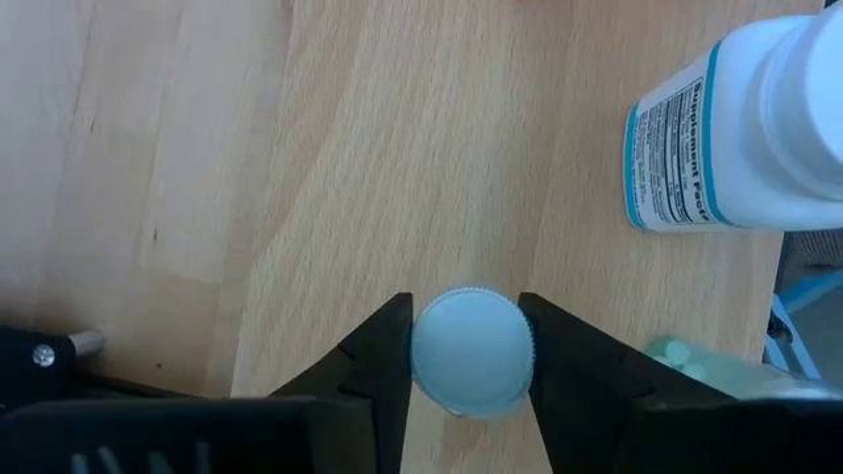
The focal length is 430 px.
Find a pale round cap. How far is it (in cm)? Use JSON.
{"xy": [472, 352], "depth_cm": 8.9}
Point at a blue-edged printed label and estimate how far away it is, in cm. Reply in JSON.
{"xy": [673, 154], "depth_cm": 12.1}
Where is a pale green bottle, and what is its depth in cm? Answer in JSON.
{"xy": [698, 362], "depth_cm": 15.0}
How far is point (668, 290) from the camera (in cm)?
15.8
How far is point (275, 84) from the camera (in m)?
0.213
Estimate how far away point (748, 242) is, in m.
0.156
